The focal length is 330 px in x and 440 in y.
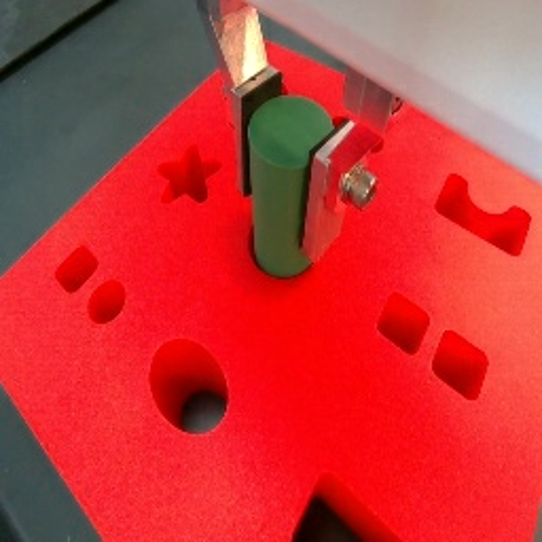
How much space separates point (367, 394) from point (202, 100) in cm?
17.1

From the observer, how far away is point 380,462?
11.9 cm

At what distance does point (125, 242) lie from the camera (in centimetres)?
17.0

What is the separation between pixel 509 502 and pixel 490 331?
4.9 cm

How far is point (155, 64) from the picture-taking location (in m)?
0.335

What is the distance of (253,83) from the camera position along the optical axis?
12.5cm

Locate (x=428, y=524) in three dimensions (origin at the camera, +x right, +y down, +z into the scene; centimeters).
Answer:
(5.5, 6.3, 11.0)

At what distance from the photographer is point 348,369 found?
134mm

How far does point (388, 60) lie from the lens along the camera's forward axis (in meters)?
0.071

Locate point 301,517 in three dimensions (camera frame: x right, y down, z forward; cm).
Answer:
(1.3, 6.4, 11.6)

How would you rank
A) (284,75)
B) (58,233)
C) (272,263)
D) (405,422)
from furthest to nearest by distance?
(284,75), (58,233), (272,263), (405,422)

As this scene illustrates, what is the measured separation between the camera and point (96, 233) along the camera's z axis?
173mm

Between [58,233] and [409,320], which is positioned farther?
[58,233]

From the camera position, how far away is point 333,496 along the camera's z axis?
0.436 ft

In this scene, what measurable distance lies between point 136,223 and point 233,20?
0.094m

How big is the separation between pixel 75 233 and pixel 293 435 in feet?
0.446

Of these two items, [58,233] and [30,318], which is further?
[58,233]

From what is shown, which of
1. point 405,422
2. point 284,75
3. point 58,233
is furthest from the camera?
point 284,75

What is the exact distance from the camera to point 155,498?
11.8cm

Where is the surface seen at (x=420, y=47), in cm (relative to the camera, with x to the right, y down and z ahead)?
(3.1, -3.4, 6.6)

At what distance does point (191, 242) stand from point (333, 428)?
0.094 metres

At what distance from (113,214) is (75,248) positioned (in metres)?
0.023

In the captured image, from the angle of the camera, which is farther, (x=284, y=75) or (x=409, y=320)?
(x=284, y=75)
